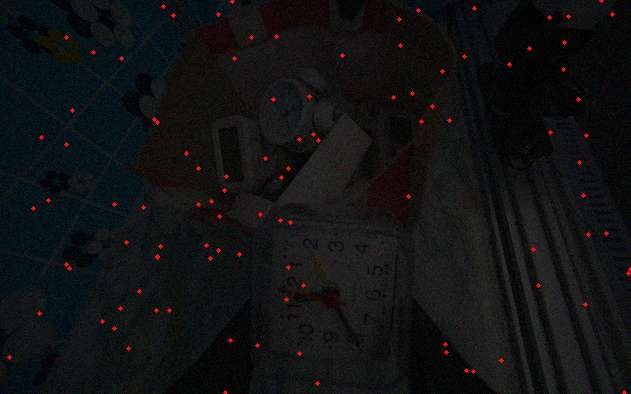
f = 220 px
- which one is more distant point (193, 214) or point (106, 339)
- Point (106, 339)
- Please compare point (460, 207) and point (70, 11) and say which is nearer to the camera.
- Point (460, 207)
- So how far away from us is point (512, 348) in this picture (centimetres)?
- About 25.6 centimeters
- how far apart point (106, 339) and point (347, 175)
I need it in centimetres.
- About 49.3 centimeters
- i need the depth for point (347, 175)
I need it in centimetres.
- About 23.2 centimeters
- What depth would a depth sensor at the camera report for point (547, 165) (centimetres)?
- About 32.8 centimeters
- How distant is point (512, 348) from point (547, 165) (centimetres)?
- About 24.5 centimeters
